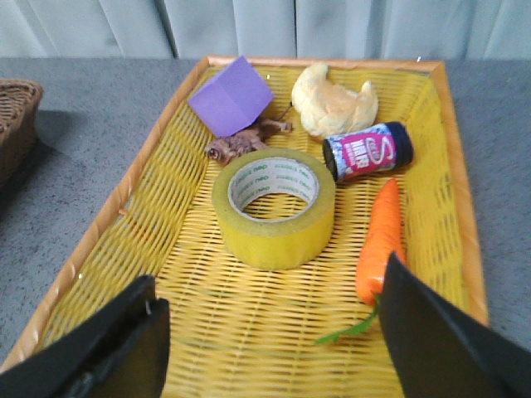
How broad is the purple block at (233, 94) in cm? A rough figure will do.
Answer:
8
Of the two, the purple block at (233, 94) and the carrot at (382, 236), which one is farther back?
Answer:
purple block
How far apart are the yellow basket at (125, 186) and the carrot at (382, 236) in real space, point to point in cm? A rough figure will do.
Answer:
23
